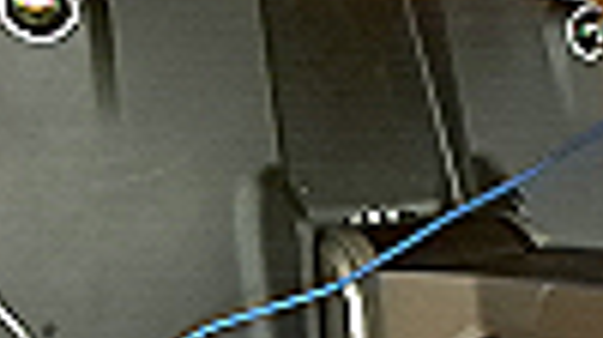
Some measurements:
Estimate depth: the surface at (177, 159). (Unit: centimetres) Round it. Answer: 42 centimeters
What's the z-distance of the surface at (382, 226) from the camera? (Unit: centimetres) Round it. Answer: 40 centimeters
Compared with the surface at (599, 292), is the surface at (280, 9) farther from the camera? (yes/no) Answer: yes
